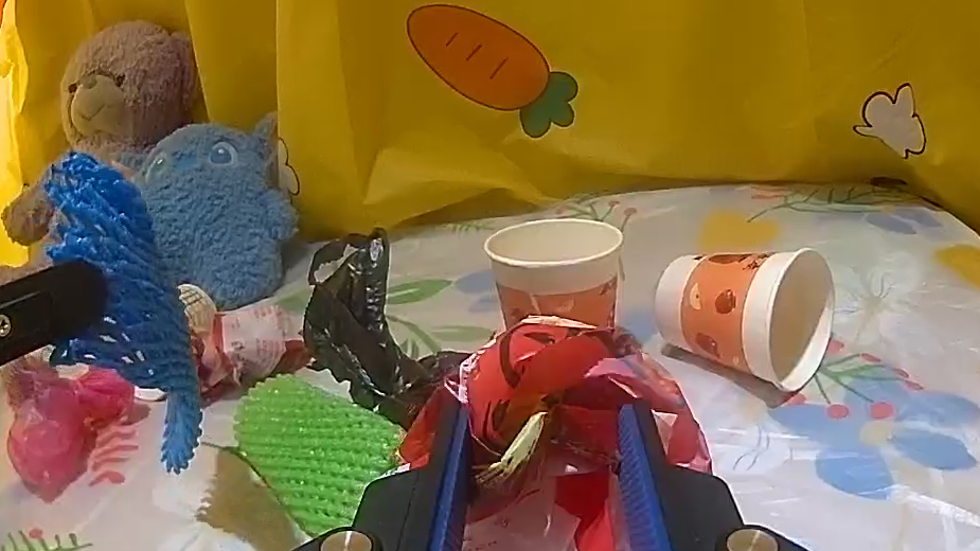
Input: Copying the photo's arrangement of the crumpled red snack wrapper and the tipped orange cup located at column 745, row 315 onto a shelf, which side would the tipped orange cup located at column 745, row 315 occupy, right or left?
Output: Right.
Input: Were both items moved onto the same ray from the camera without changing their distances, which would be the occluded one, the upright orange paper cup located at column 556, row 267 or the crumpled red snack wrapper?
Output: The upright orange paper cup.
Input: Suppose a gust pushed the upright orange paper cup located at column 556, row 267 leftward in the camera's view. Would that bring it nearer to the tipped orange cup located at column 745, row 315 side to side?
Output: No.
